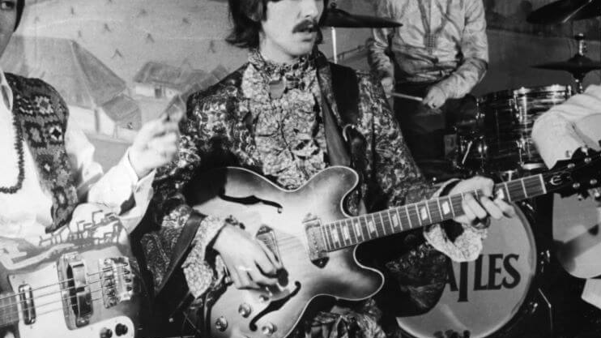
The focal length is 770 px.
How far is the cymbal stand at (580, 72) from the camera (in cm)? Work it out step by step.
Edge pixels: (581, 32), (579, 90)
Physical size ~ 22.9 cm
Size in the image = sqrt((581 - 579)**2 + (90 - 32)**2) = 58 px
Depth = focal length * physical size / size in the image = 770 * 22.9 / 58 = 304.0 cm
